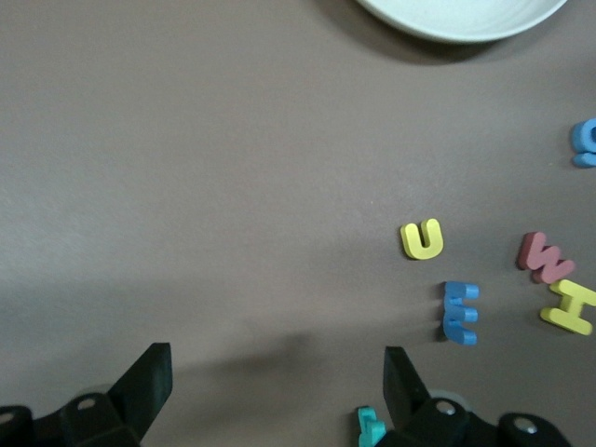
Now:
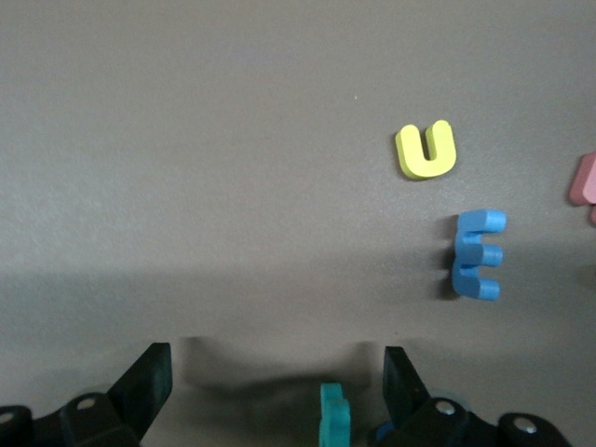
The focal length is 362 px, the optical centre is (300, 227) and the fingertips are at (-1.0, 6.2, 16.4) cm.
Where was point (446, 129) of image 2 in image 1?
[436, 226]
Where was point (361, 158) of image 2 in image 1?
[377, 246]
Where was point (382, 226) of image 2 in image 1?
[391, 292]
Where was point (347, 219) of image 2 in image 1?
[365, 287]
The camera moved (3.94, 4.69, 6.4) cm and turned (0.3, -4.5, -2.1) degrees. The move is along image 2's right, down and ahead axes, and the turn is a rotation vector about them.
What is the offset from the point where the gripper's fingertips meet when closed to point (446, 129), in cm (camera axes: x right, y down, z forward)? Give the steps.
Same point in image 1: (436, 226)
Lens distortion: small
Corrected for the turn = (436, 226) rotated by (-0.3, 4.5, 2.1) degrees = (469, 234)
Shift in y = 234 - 129 = 105 px
Pixels from centre = 234 - 227 = 7 px
Depth = (focal length * move down - pixels from centre * move ahead) / shift = (362 * 4.69 - 7 * 6.4) / 105 = (1697.78 - 44.8) / 105 = 1652.98 / 105 = 15.7 cm
Right of the camera = (x - centre x) * depth / focal length = (446 - 300) * 15.7 / 362 = 6.3 cm
Down from the camera = (y - centre y) * depth / focal length = (129 - 227) * 15.7 / 362 = -4.3 cm
Offset = (right, down, depth) - fingertips = (6.3, -4.3, 15.7) - (-1.0, 6.2, 16.4) = (7.3, -10.5, -0.7) cm
Between the fingers? no
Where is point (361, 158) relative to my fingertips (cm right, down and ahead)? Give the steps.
Same point in image 1: (377, 246)
Lens distortion: small
Corrected for the turn = (377, 246) rotated by (-0.3, 4.5, 2.1) degrees = (407, 252)
Shift in y = 252 - 158 = 94 px
Pixels from centre = 252 - 227 = 25 px
Depth = (focal length * move down - pixels from centre * move ahead) / shift = (362 * 4.69 - 25 * 6.4) / 94 = (1697.78 - 160) / 94 = 1537.78 / 94 = 16.4 cm
Right of the camera = (x - centre x) * depth / focal length = (361 - 300) * 16.4 / 362 = 2.8 cm
Down from the camera = (y - centre y) * depth / focal length = (158 - 227) * 16.4 / 362 = -3.1 cm
Offset = (right, down, depth) - fingertips = (2.8, -3.1, 16.4) - (-1.0, 6.2, 16.4) = (3.8, -9.3, 0.0) cm
Between the fingers? no
